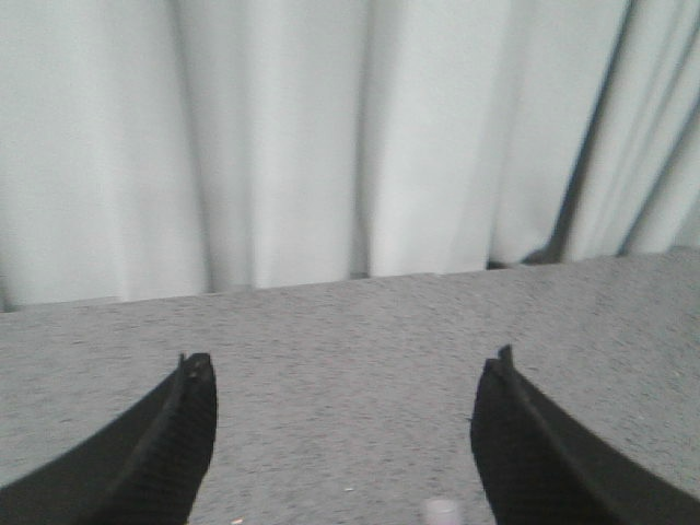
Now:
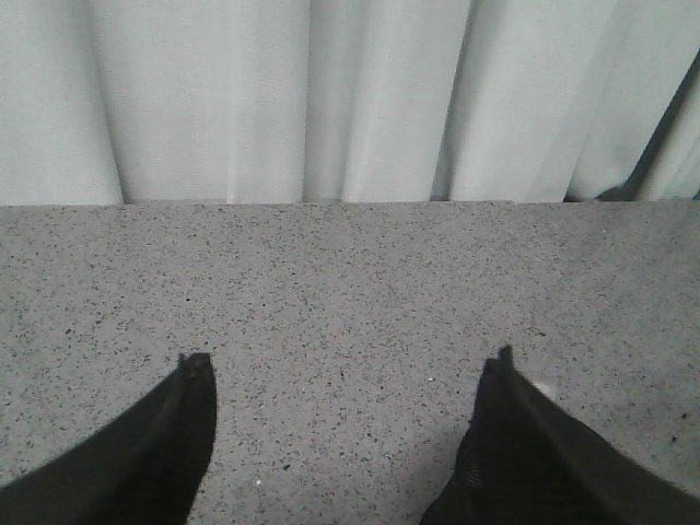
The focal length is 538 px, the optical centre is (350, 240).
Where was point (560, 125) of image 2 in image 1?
[469, 194]
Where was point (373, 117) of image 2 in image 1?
[273, 199]
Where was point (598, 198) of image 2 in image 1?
[521, 263]
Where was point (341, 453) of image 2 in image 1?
out of view
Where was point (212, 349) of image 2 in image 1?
hidden
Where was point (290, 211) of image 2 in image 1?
[192, 304]
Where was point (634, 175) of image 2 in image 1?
[554, 234]
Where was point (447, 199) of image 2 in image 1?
[367, 276]
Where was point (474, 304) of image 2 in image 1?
[395, 392]
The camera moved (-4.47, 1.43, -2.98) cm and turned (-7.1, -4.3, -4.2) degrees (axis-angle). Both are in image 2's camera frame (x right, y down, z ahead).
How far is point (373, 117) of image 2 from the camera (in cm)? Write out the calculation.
Match in image 1: (273, 199)
Lens distortion: small
With the camera's turn undone = (273, 199) rotated by (7.1, 4.3, 4.2) degrees = (319, 127)
Disparity in x = 319 - 373 = -54 px
Pixels from centre = 319 - 350 = -31 px
Depth = (focal length · move right - pixels from centre · move ahead) / disparity = (538 · (-4.47) - (-31) · (-2.98)) / (-54) = (-2404.86 - 92.38) / (-54) = -2497.24 / (-54) = 46.2 cm
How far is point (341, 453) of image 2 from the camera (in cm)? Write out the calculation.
Match in image 1: out of view, so can't triangulate
Estimated depth ≈ 34.3 cm
